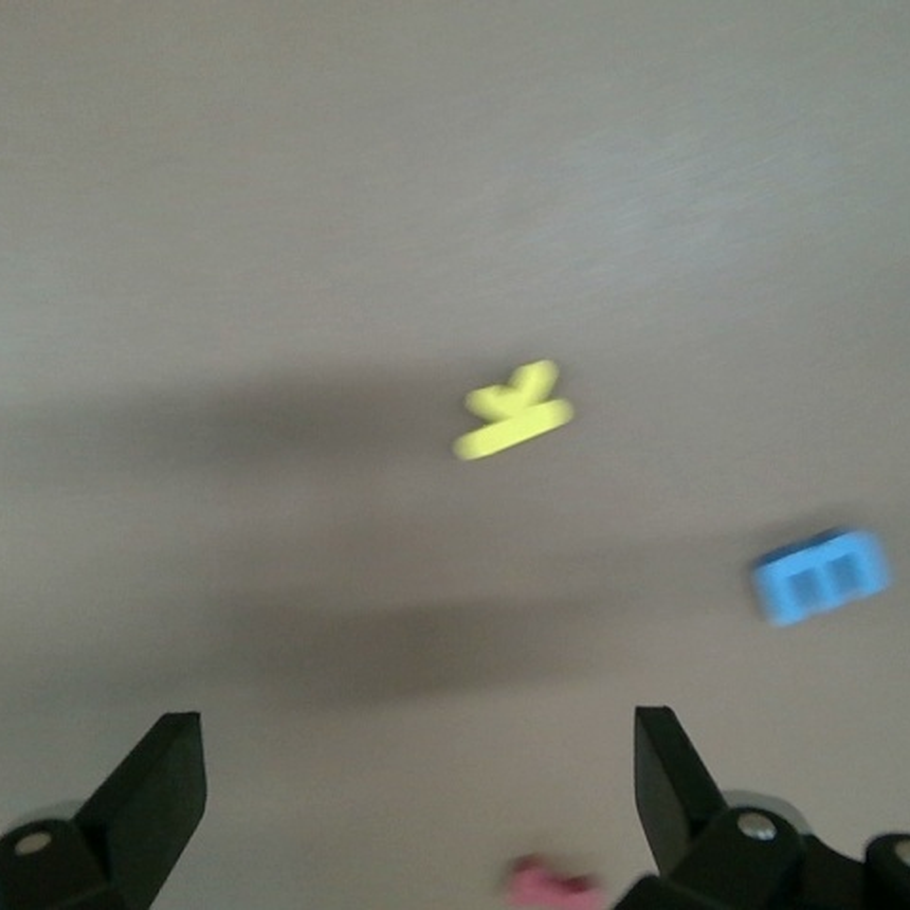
**If the camera had to face the blue letter at <819, 575> squarely, which way would it rotate, left or right? Answer in JSON.**
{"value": "right"}

**Measuring how far the yellow letter at <512, 414> is from the blue letter at <819, 575>, with the tape's end hooked on the yellow letter at <512, 414>, which way does the tape run across the photo: left or right? Answer in JSON.**
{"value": "right"}

